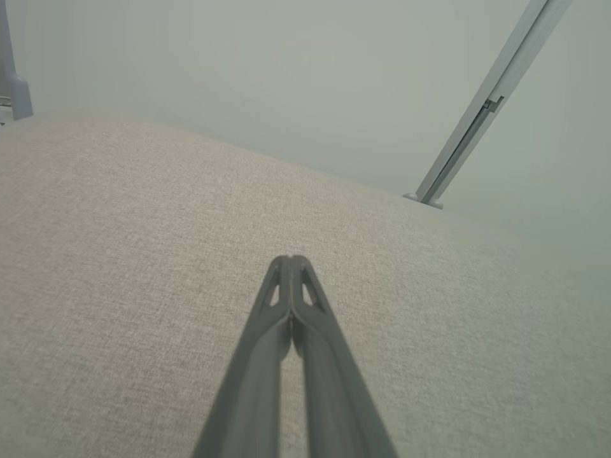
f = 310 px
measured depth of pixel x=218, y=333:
170 mm
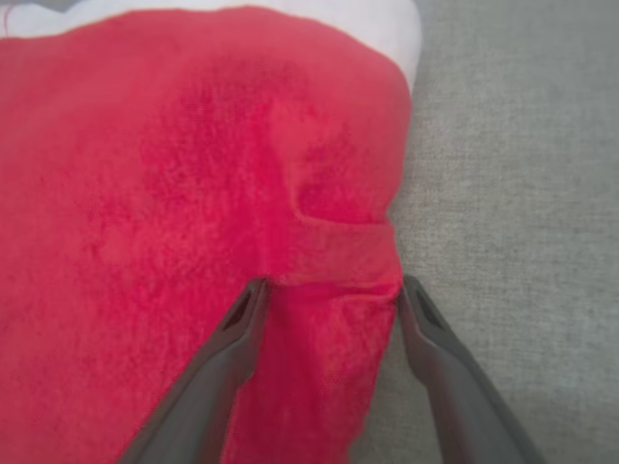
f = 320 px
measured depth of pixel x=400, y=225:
108 mm
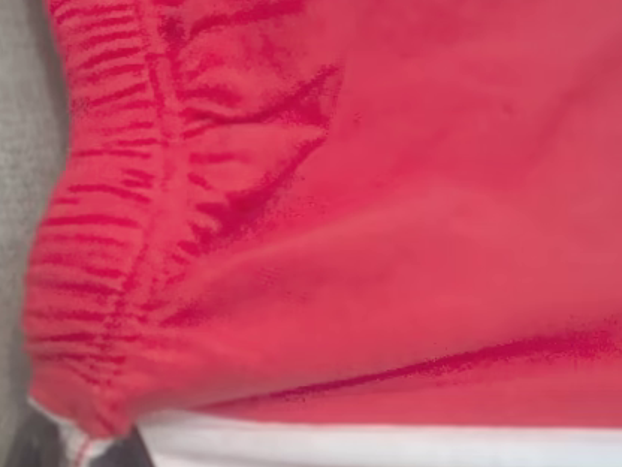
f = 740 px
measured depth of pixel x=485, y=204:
157 mm
